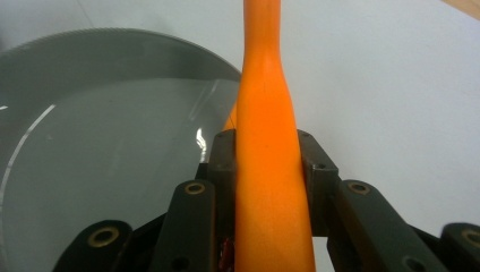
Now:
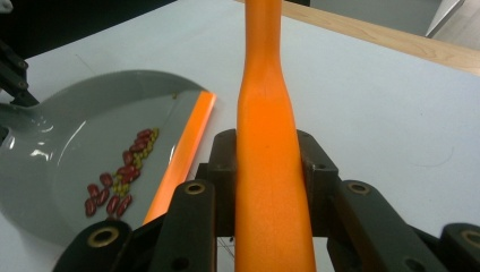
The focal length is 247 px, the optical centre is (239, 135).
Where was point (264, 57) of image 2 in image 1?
moved
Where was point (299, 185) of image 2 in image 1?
moved
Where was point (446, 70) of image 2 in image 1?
out of view
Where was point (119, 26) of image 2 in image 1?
out of view
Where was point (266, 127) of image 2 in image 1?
moved
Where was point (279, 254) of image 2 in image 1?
moved
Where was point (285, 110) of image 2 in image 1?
moved
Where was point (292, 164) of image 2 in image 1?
moved
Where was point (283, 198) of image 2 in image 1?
moved
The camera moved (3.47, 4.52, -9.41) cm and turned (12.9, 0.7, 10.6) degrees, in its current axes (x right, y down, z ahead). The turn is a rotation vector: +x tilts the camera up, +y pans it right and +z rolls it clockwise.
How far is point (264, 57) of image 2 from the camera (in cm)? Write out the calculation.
In image 1: it moved, so can't triangulate
Depth ≈ 11.6 cm
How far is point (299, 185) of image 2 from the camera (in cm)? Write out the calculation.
In image 1: it moved, so can't triangulate
Depth ≈ 7.9 cm
